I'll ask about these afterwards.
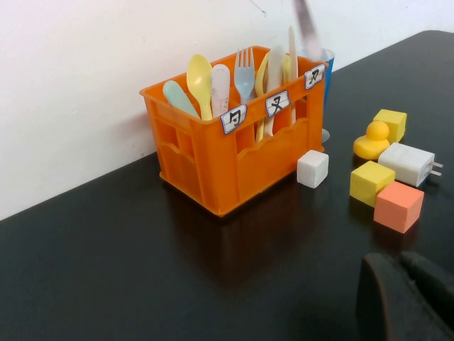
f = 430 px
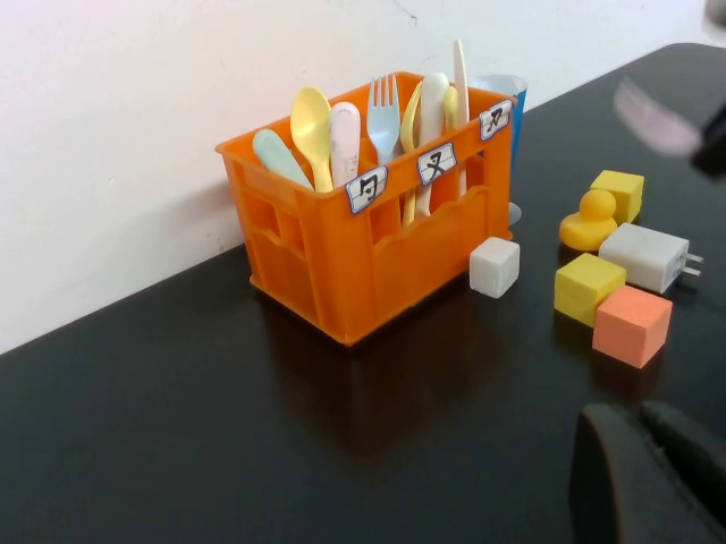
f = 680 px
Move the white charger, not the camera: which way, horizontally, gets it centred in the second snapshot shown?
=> Left
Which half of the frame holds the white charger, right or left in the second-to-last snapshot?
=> Right
